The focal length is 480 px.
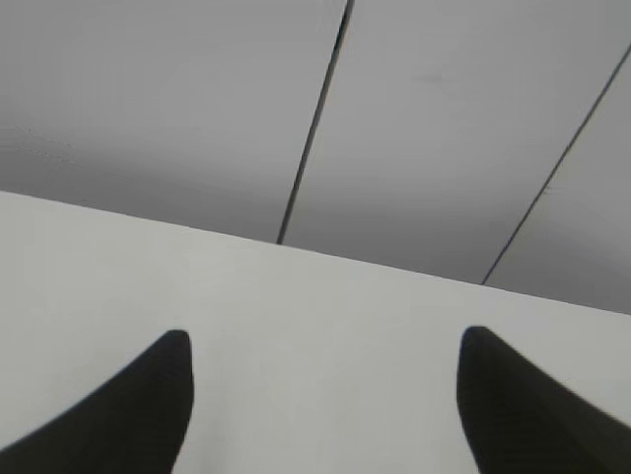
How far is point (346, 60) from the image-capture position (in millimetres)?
541

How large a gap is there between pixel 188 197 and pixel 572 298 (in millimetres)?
624

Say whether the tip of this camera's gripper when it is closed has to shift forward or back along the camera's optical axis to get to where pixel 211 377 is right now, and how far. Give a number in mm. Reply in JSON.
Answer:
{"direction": "forward", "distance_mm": 278}

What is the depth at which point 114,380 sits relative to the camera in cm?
9.3

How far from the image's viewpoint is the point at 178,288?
18.42 inches

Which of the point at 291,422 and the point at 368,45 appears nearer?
the point at 291,422

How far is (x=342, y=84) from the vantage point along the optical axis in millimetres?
558

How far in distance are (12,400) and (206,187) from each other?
34.2 cm

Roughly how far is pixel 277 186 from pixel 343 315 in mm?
210

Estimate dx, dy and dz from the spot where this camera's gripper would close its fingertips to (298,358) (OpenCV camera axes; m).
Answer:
(-0.018, 0.089, 0.319)

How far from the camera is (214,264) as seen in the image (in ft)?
1.67

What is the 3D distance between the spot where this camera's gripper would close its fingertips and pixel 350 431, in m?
0.31

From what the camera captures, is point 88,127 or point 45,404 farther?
point 88,127

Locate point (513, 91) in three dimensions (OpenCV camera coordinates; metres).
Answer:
(0.231, -0.151, 0.571)

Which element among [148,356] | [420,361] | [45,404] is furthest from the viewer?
[420,361]

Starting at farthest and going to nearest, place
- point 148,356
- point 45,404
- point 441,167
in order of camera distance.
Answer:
point 441,167
point 45,404
point 148,356

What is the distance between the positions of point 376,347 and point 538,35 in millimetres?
379

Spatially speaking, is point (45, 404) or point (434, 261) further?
point (434, 261)

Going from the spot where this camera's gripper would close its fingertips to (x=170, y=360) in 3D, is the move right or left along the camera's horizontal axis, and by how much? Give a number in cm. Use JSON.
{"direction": "left", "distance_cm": 3.3}

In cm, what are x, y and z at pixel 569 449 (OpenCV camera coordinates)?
(3.7, 3.4, 7.2)

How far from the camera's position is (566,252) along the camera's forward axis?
73.0cm

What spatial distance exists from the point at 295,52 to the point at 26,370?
388 mm

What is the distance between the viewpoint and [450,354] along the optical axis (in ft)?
1.62

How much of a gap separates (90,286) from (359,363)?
0.26 metres

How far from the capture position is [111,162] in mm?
599

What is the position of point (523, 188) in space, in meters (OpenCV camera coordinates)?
(0.279, -0.044, 0.656)

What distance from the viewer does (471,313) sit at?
0.55m
